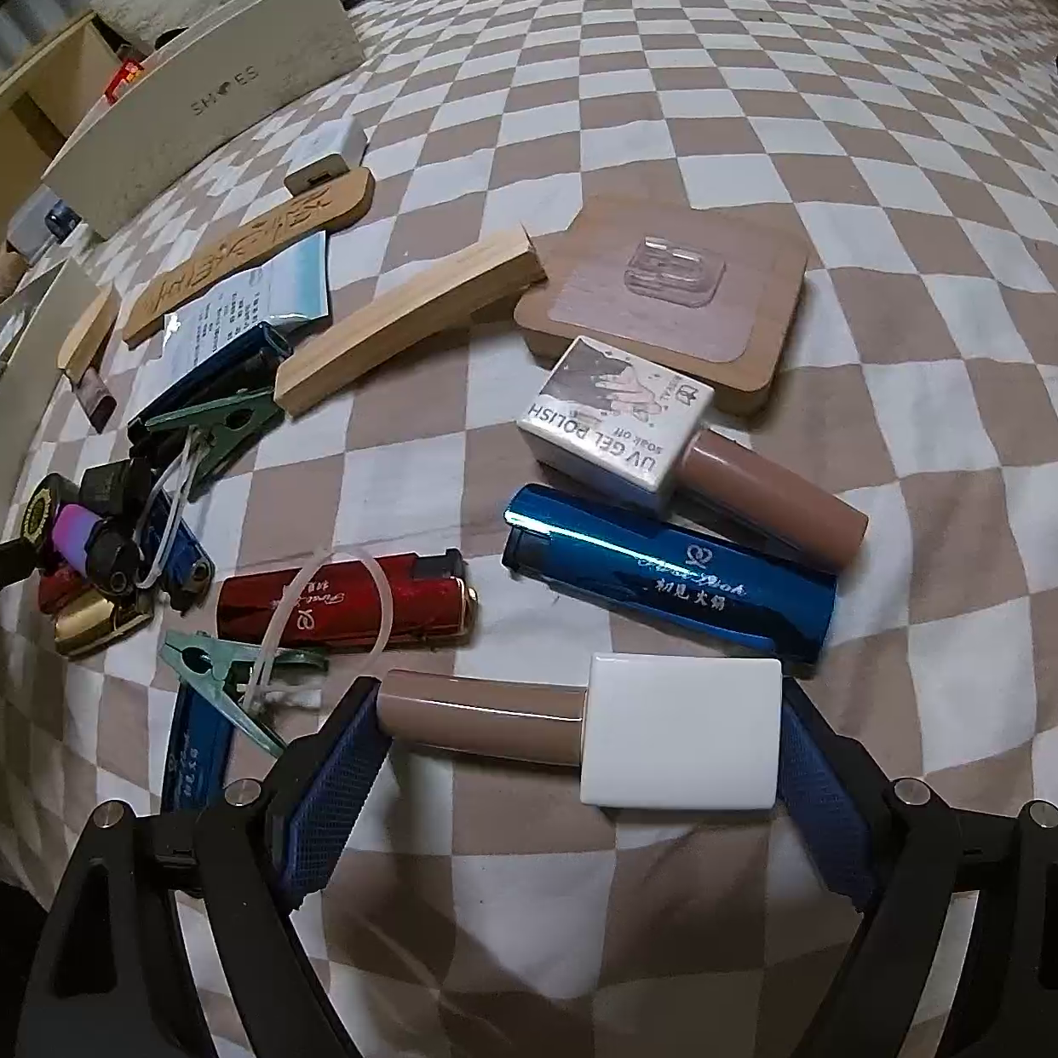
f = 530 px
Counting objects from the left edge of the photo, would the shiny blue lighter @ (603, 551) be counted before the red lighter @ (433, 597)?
no
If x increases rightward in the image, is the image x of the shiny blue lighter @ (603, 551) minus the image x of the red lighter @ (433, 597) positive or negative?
positive
